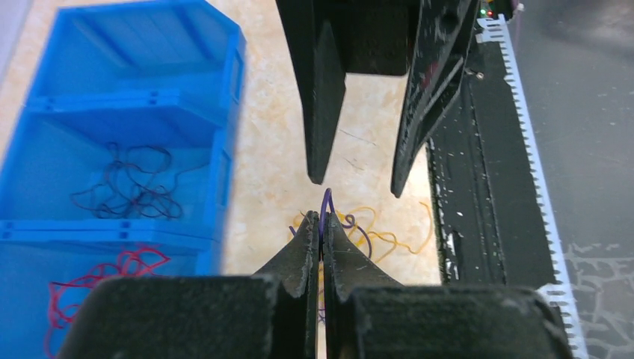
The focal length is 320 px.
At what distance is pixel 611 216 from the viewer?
1.197ft

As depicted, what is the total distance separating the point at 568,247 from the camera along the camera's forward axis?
361 millimetres

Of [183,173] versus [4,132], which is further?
[4,132]

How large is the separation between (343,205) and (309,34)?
289mm

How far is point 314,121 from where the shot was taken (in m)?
0.160

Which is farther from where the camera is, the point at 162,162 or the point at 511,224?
the point at 162,162

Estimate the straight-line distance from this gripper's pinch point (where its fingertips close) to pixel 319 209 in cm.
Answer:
26.9

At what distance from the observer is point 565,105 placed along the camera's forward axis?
0.415 m

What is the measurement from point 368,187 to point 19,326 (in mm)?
437

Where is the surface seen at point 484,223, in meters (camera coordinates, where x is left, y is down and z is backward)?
(-0.194, 0.052, -0.385)

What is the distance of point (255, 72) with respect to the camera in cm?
50.0

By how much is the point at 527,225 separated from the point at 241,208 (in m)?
0.353

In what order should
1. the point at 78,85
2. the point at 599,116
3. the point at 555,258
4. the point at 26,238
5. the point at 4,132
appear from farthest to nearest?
the point at 4,132, the point at 78,85, the point at 599,116, the point at 555,258, the point at 26,238

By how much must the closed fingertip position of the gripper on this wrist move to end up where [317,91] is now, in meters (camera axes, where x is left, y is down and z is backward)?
(0.002, -0.062, -0.007)

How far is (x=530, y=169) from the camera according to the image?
0.394 metres

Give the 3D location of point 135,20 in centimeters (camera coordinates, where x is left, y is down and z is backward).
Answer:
(25.7, -21.9, -44.1)

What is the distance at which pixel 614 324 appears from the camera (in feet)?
1.091

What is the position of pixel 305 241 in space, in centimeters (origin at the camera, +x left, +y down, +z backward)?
(0.5, 2.0, -10.4)

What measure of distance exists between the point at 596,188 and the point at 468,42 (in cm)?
34.0

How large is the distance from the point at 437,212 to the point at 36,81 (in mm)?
527

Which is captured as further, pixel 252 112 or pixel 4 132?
pixel 4 132

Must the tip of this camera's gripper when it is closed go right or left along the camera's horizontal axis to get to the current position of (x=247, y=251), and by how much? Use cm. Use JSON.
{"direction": "left", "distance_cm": 9.6}

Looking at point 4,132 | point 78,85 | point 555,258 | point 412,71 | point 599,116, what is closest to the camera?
point 412,71

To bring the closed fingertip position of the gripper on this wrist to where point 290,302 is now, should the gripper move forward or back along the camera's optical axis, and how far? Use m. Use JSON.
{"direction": "back", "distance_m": 0.108}

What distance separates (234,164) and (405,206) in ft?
0.785

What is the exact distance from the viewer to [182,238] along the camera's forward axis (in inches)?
13.30

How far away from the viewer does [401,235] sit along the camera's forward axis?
1.296 feet
